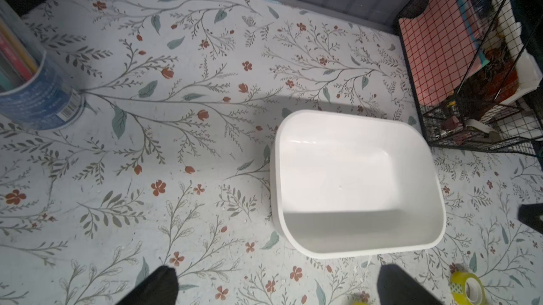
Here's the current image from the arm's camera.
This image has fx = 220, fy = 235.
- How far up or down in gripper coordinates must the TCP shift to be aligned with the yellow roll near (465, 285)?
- Down by 24.8 cm.
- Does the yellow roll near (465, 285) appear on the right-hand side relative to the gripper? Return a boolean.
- True
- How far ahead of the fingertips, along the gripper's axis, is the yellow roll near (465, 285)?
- 15.8 cm.
